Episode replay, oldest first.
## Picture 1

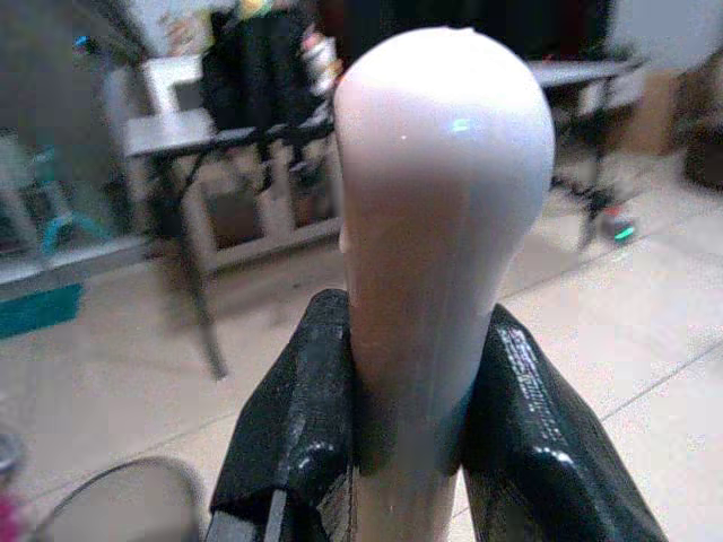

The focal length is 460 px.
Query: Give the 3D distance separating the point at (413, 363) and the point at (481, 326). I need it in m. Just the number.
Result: 0.010
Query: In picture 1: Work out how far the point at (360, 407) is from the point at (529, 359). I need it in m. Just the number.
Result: 0.026
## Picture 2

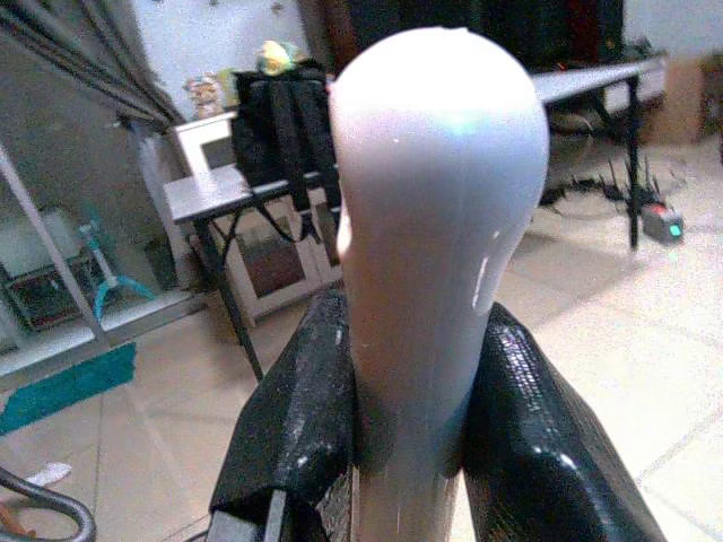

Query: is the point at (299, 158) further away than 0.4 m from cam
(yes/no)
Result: Yes.
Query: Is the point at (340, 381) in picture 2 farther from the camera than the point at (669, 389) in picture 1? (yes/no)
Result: No.
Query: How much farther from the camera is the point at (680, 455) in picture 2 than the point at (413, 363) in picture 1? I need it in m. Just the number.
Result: 0.830
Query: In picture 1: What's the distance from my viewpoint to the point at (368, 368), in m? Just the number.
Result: 0.065
